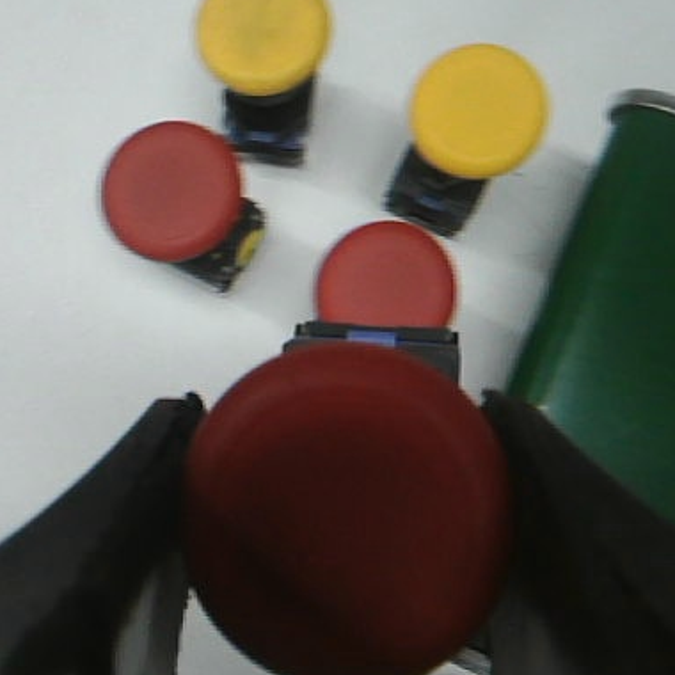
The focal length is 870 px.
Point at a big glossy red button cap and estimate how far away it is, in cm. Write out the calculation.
Pixel: (349, 535)
Endpoints: (185, 516), (508, 516)
Size in the image = 508 − 185 = 323 px
Real size ≈ 3.7 cm
Depth = focal length × real size ÷ size in the image = 870 × 3.7 ÷ 323 = 10.0 cm
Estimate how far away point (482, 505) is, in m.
0.099
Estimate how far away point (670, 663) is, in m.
0.065
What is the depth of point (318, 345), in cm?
10.9
